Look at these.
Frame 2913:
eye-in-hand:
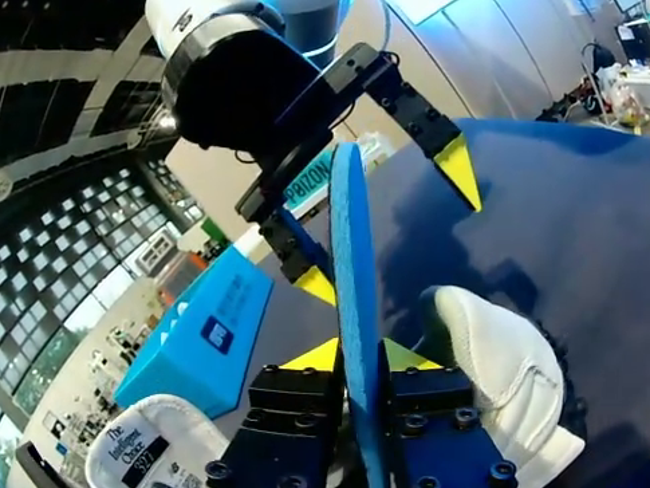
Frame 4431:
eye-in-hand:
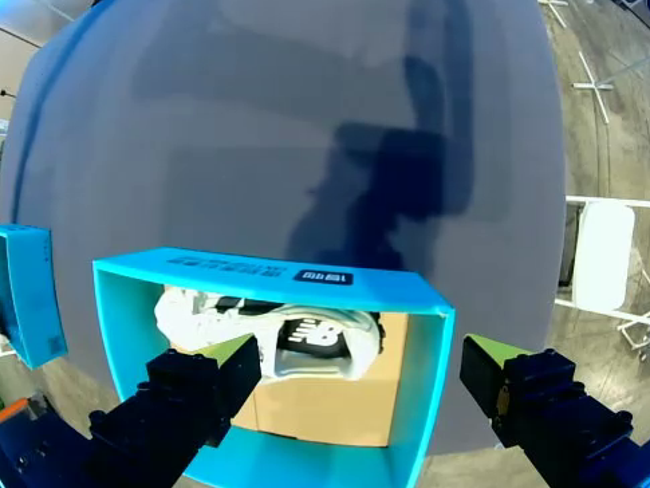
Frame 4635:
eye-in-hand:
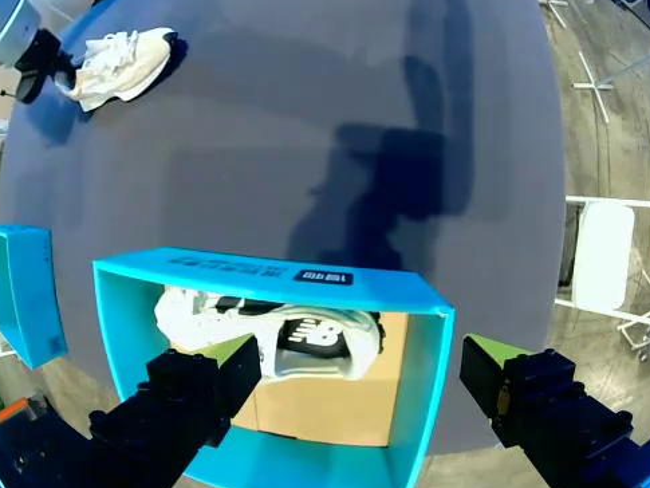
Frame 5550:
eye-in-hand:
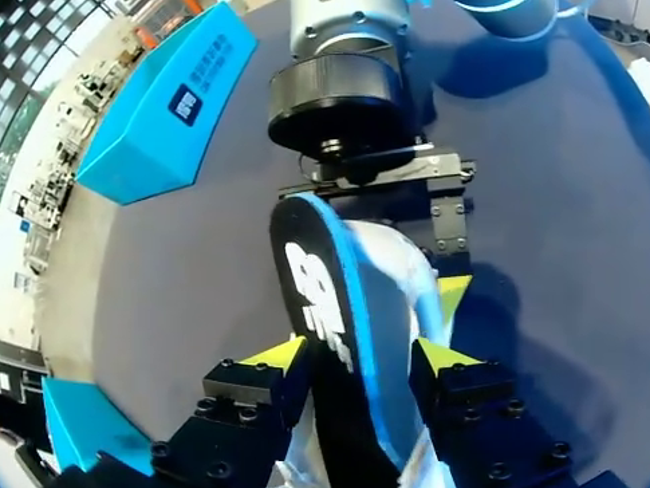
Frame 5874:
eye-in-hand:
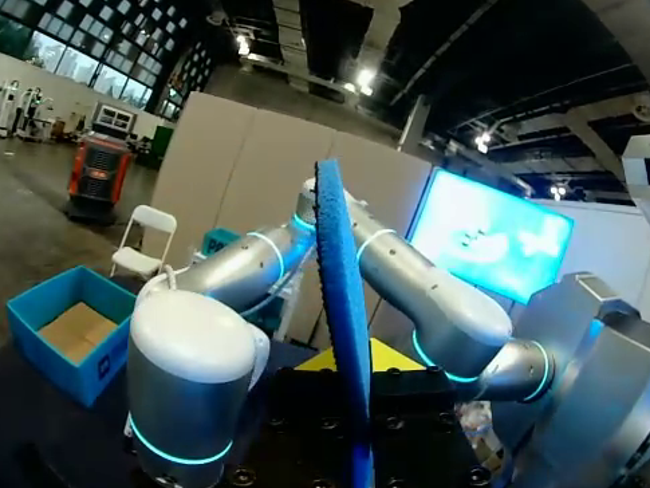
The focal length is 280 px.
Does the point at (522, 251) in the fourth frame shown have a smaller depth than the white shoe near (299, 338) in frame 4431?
yes
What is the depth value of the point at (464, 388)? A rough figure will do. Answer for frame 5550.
7 centimeters
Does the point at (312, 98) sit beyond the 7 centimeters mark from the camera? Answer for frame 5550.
yes
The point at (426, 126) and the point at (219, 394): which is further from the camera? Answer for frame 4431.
the point at (426, 126)
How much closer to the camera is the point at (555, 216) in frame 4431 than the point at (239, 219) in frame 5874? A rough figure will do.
205 centimeters
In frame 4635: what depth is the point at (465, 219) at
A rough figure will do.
33 centimeters
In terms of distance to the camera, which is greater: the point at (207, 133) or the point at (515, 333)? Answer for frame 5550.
the point at (207, 133)
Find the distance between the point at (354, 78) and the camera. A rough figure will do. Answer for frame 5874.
592 centimeters
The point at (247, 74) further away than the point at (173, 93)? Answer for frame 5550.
yes
